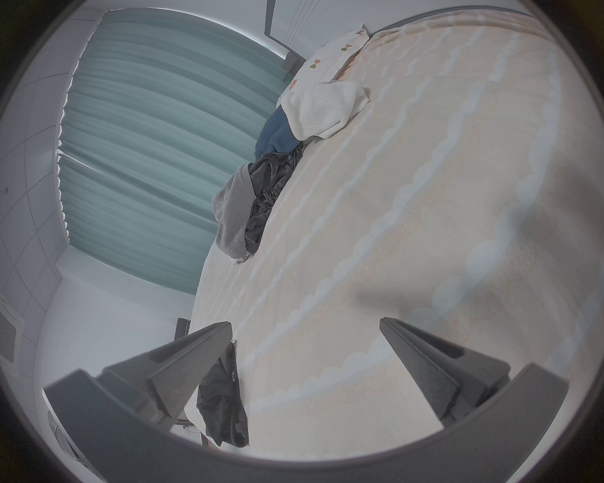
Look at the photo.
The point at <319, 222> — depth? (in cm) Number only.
20.9
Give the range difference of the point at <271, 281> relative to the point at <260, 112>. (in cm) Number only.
-88.1
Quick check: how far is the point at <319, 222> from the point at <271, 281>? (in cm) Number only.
12.3
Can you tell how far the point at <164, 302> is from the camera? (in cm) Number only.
202.4
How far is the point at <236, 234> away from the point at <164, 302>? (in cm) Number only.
280.5
